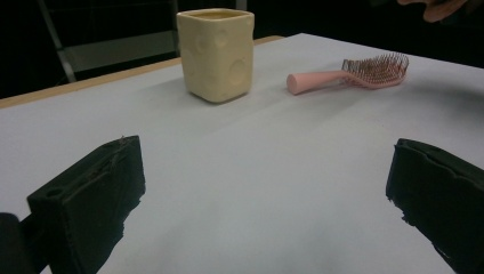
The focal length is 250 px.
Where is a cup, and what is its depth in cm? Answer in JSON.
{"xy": [216, 30], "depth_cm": 28.8}
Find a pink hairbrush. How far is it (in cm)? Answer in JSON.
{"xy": [373, 73], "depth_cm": 41.1}
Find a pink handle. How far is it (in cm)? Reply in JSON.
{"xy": [301, 82], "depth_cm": 36.6}
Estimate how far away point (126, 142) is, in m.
0.082
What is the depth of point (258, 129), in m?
0.296
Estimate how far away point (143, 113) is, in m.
0.326
